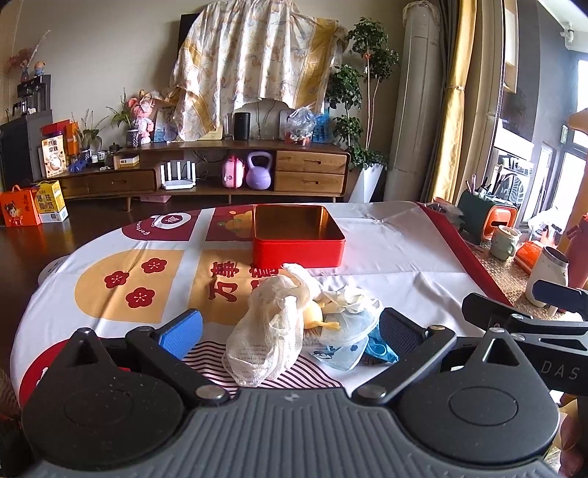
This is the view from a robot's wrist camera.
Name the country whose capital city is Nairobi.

Nairobi is the capital of Kenya.

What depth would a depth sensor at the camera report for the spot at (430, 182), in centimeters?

173.0 centimeters

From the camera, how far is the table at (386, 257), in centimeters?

59.7 centimeters

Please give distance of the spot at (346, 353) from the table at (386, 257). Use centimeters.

32.1 centimeters

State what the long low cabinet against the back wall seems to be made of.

Brown wood

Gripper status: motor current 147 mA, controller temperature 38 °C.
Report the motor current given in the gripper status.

The motor current is 147 mA.

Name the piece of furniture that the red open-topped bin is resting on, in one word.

Table

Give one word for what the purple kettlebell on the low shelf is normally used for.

Exercise

